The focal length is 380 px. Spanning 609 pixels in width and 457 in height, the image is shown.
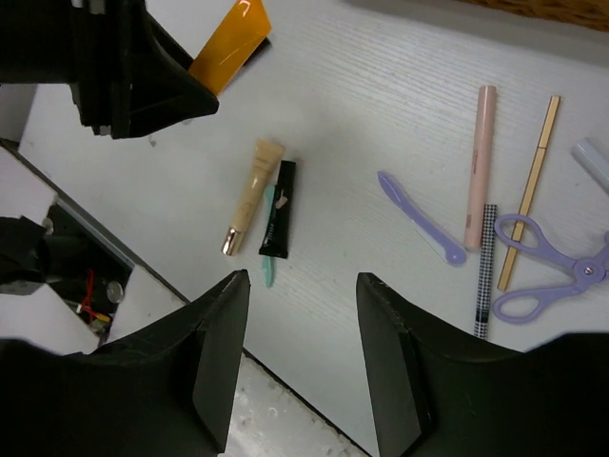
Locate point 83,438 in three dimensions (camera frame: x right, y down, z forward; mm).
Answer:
(-28, 27, 47)

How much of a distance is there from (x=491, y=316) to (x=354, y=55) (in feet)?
0.859

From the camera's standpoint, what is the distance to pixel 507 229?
29.3 cm

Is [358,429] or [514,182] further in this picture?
[358,429]

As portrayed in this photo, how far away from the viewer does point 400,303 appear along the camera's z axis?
0.106 m

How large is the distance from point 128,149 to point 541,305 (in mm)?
489

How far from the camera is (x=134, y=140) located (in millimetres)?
489

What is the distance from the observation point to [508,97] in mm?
296

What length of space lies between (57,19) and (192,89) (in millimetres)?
89

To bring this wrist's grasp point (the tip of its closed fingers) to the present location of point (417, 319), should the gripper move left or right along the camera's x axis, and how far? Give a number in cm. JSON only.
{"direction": "right", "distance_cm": 2.9}

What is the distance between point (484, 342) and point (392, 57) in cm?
31.8

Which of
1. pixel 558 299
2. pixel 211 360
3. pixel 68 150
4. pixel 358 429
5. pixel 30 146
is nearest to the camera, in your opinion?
pixel 211 360

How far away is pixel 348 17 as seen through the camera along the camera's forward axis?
0.358 m

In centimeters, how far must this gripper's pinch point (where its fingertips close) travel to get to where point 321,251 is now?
21.9

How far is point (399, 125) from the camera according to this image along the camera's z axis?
33.5 cm

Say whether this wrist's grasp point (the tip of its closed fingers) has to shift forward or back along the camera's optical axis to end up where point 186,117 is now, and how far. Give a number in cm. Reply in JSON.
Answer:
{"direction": "forward", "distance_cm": 14.1}

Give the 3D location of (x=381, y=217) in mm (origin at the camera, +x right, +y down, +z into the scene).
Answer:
(73, -9, 341)

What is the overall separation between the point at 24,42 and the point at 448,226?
1.018 feet

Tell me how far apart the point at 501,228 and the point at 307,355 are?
8.36 inches

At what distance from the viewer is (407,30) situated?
33.3 centimetres

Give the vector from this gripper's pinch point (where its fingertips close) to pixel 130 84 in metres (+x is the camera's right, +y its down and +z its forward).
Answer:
(-0.102, -0.106, 0.074)

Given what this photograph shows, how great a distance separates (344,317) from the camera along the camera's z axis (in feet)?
1.165

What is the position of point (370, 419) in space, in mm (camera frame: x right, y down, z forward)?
(64, 177, 343)

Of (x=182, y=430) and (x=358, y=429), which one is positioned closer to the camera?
(x=182, y=430)

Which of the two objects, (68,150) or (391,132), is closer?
(391,132)

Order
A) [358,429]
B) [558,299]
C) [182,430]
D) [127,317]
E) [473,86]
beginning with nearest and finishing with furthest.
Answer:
[182,430] < [558,299] < [473,86] < [358,429] < [127,317]

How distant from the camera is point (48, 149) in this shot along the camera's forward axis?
1.901 feet
